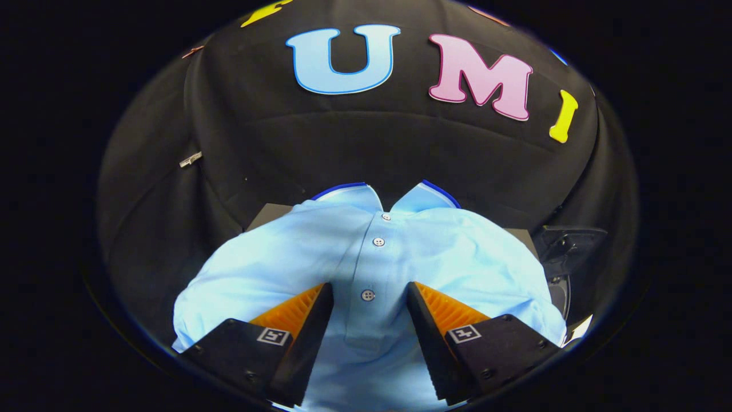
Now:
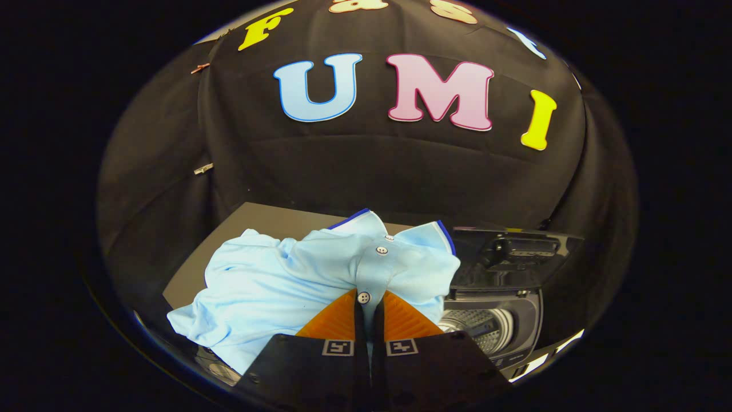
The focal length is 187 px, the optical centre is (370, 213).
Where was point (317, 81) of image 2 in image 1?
[344, 50]
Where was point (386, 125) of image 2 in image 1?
[425, 103]
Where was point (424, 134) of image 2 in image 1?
[464, 118]
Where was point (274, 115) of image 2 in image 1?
[283, 89]
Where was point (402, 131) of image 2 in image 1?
[442, 112]
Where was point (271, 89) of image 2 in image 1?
[282, 59]
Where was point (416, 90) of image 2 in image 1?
[461, 72]
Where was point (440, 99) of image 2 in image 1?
[484, 85]
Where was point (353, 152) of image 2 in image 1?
[385, 132]
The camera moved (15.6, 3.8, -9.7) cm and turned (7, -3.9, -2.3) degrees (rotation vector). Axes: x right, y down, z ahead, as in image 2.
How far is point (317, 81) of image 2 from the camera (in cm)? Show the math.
In image 1: (344, 50)
Lens distortion: too large to triangulate
Estimated depth ~ 47.6 cm
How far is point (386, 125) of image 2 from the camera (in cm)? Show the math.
In image 1: (425, 103)
Lens distortion: too large to triangulate
Estimated depth ~ 57.1 cm
